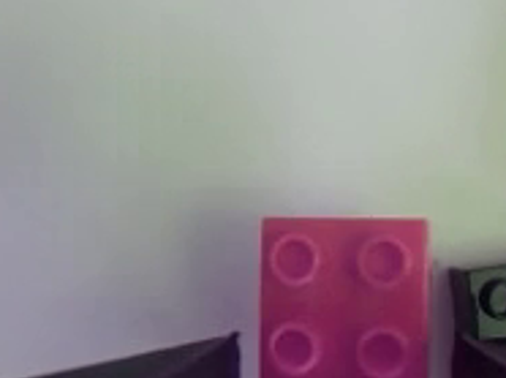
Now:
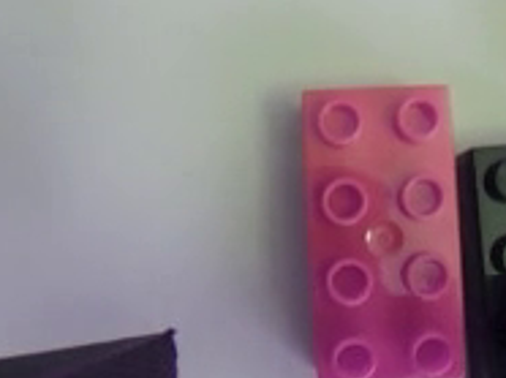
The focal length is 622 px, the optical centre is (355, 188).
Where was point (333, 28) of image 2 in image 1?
[330, 147]
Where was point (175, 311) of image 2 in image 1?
out of view
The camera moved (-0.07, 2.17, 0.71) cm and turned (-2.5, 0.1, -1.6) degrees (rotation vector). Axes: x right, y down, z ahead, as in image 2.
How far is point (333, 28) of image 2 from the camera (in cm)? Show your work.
In image 1: (330, 147)
Lens distortion: small
Without the rotation = (330, 147) rotated by (2.5, -0.1, 1.6) degrees = (330, 119)
Parallax in y = 119 - 28 = 91 px
Pixels from centre = 119 - 188 = -69 px
Depth = (focal length · move down - pixels from centre · move ahead) / parallax = (622 · 2.17 - (-69) · 0.71) / 91 = (1349.74 - (-48.99)) / 91 = 1398.73 / 91 = 15.4 cm
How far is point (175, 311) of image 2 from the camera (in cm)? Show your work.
In image 1: out of view, so can't triangulate
Depth by eye ≈ 14.2 cm
